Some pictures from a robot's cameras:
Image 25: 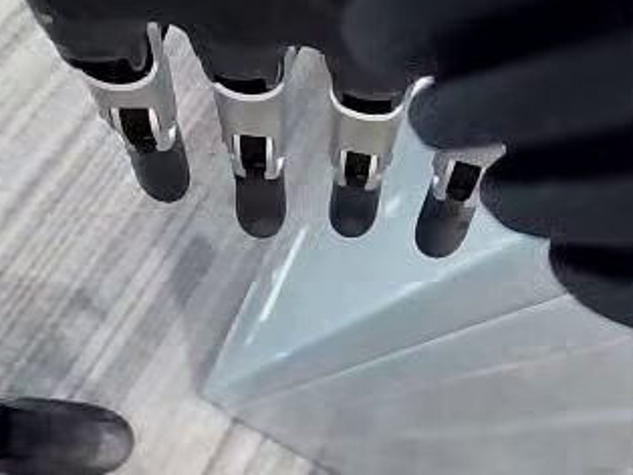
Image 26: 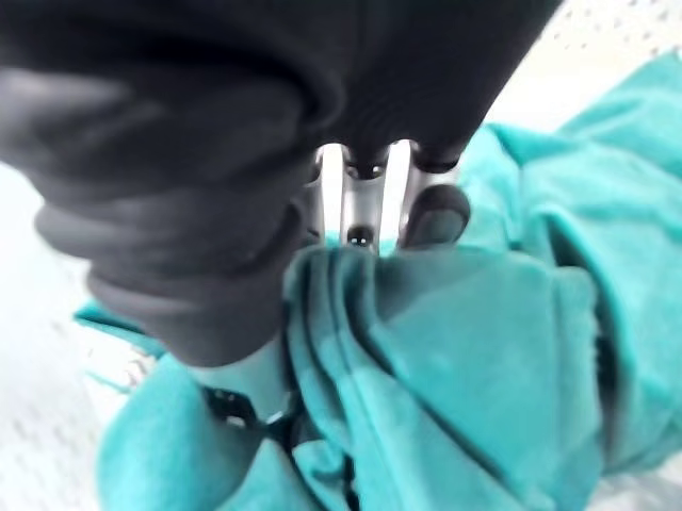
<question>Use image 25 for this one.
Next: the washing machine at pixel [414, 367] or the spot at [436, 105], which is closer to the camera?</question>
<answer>spot at [436, 105]</answer>
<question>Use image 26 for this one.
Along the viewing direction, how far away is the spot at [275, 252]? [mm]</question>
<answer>69</answer>
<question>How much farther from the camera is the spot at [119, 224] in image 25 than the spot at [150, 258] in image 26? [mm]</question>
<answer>592</answer>
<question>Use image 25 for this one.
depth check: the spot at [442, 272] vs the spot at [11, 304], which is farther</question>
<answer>spot at [11, 304]</answer>
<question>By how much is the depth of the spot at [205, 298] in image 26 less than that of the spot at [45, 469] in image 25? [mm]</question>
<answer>474</answer>
